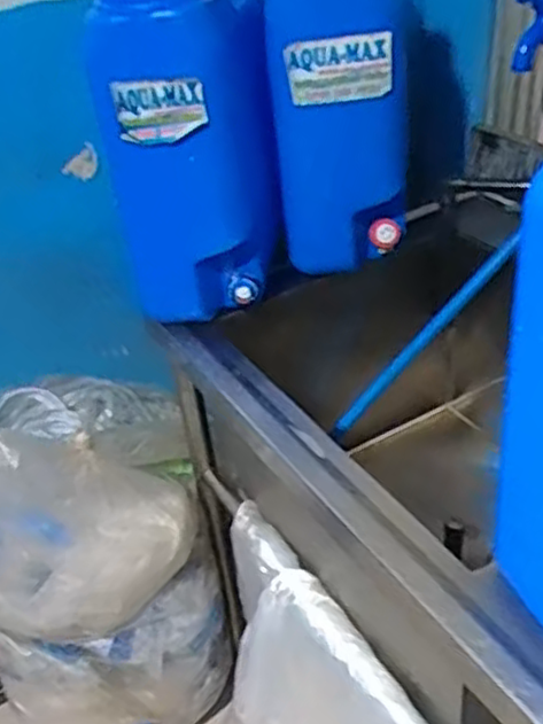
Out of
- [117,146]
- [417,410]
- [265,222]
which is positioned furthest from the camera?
[417,410]

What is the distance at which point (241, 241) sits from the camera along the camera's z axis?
1010mm

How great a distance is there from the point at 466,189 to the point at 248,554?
24.62 inches

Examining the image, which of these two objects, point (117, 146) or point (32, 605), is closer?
point (117, 146)

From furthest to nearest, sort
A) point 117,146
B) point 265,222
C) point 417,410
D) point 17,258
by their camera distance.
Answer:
point 417,410 → point 17,258 → point 265,222 → point 117,146

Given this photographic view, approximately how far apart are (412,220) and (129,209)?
0.463m

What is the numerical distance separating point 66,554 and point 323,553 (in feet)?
1.191

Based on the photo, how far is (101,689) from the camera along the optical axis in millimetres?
1260

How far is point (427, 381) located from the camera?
135.3 cm

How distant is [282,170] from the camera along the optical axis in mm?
1057

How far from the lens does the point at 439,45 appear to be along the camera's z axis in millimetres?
1302

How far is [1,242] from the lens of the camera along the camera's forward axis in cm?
118.4

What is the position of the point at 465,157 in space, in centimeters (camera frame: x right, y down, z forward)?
(32.7, -34.4, 135.0)

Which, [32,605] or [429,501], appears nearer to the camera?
[32,605]

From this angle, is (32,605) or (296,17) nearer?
(296,17)

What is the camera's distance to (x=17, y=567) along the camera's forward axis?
1092mm

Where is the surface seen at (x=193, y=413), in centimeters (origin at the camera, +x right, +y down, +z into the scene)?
(-12.4, 8.2, 125.3)

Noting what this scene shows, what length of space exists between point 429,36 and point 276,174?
44.0cm

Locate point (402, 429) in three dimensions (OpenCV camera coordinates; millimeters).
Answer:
(229, 119, 1381)

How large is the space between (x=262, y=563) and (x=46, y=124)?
0.702 meters

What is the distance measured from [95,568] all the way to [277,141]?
2.092 feet

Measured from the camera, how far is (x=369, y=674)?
3.058 feet

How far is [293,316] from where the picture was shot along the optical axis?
4.247ft
